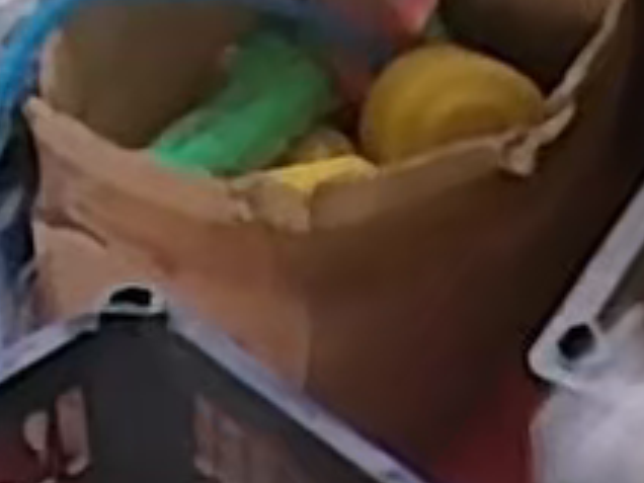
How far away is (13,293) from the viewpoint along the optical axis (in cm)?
109.8

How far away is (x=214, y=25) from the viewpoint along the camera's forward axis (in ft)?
4.22

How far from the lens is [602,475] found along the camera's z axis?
278 mm

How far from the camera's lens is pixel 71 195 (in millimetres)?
1047

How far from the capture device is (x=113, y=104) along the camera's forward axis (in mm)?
1230

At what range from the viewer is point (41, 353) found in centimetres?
87.5

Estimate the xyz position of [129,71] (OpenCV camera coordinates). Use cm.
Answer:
(-12.1, -10.6, 124.4)

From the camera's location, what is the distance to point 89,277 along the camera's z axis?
3.508 ft

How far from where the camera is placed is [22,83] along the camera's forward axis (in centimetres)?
104.2

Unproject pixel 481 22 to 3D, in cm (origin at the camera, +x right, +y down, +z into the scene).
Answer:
(10.5, -14.4, 131.2)

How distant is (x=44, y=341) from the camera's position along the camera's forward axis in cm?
87.8
